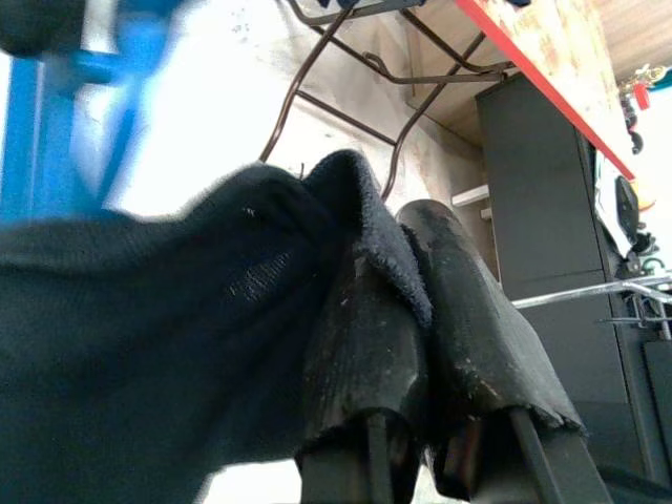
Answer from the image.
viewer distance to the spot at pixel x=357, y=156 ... 0.09 m
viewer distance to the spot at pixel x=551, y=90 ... 0.68 m
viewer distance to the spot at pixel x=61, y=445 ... 0.08 m
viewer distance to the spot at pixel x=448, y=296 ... 0.06 m
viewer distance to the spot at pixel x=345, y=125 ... 1.30 m
